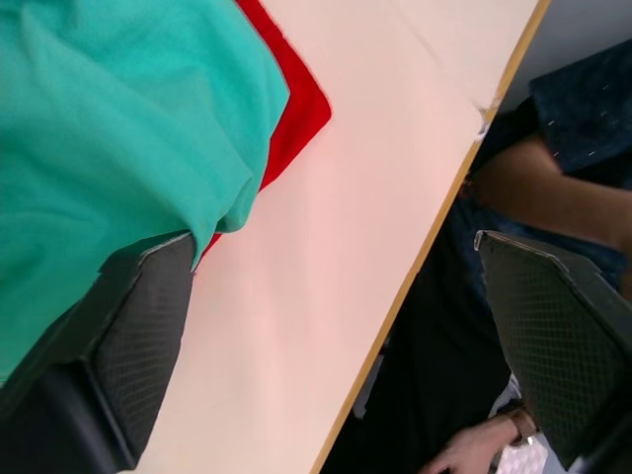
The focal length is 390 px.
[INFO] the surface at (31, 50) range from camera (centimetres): 9.0
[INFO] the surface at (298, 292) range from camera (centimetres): 22.1
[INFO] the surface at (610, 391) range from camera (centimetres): 5.9
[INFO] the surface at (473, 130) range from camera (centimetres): 32.4
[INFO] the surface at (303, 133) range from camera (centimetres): 21.5
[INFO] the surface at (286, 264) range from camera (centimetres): 21.8
